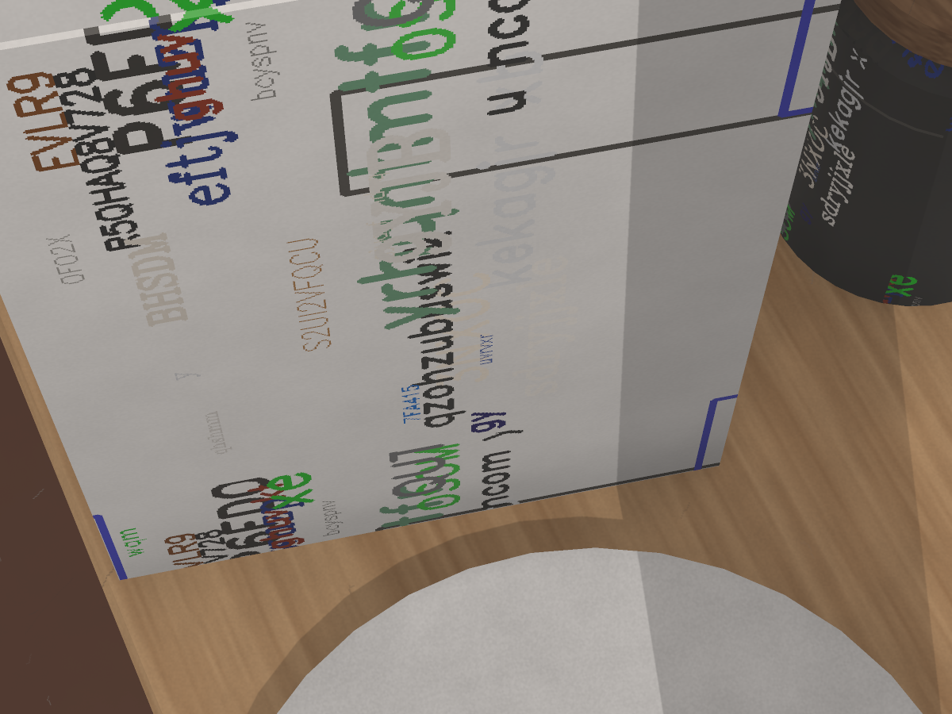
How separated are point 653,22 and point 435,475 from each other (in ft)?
0.583

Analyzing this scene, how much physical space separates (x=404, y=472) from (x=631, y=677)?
0.237 ft

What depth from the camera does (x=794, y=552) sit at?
1.752 feet

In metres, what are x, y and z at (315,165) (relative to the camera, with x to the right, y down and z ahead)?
(-0.028, -0.033, 0.378)

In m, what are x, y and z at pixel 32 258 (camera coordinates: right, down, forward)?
(-0.079, -0.018, 0.386)

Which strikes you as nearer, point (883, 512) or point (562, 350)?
point (562, 350)

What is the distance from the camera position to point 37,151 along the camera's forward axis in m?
0.356

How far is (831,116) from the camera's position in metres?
0.505

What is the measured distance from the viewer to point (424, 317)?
438mm

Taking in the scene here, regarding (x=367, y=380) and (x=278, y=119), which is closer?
(x=278, y=119)

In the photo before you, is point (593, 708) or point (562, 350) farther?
point (593, 708)

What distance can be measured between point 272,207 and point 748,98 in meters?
0.087

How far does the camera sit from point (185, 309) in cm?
41.4

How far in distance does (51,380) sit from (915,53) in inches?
7.71

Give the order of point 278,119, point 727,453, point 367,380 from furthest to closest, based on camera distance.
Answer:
1. point 727,453
2. point 367,380
3. point 278,119

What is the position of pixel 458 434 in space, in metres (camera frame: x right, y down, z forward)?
(-0.004, 0.018, 0.493)

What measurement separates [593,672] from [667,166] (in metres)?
0.154

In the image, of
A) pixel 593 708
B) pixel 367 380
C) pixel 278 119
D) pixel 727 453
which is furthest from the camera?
pixel 727 453

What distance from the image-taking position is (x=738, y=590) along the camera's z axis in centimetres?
50.9

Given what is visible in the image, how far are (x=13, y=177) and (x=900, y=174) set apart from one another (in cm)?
22.6

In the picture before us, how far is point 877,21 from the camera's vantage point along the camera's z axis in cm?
47.0

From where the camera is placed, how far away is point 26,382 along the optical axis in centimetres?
55.4

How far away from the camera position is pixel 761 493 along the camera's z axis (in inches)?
21.29
